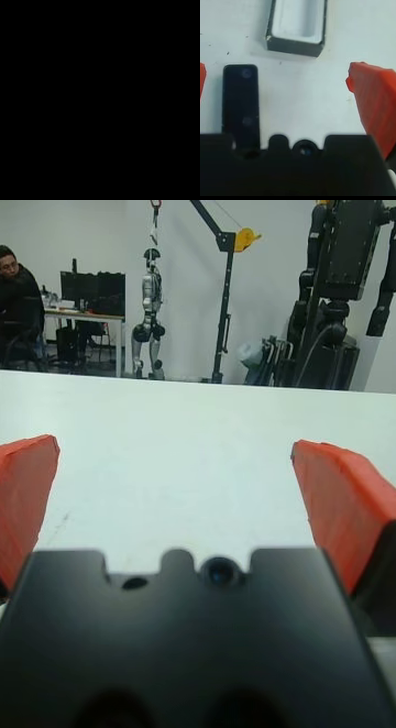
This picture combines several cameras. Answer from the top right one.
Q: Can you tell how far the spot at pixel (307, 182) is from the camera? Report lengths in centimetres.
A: Approximately 5.0 centimetres.
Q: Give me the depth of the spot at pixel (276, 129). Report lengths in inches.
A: It's about 6.5 inches away.
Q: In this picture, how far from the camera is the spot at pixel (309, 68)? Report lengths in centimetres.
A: About 18.6 centimetres from the camera.
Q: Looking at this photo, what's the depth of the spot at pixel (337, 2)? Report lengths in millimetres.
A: Roughly 210 millimetres from the viewpoint.
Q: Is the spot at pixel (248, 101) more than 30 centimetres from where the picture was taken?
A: no
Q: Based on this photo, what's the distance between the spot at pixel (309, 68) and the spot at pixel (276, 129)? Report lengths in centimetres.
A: 6.3 centimetres or so.
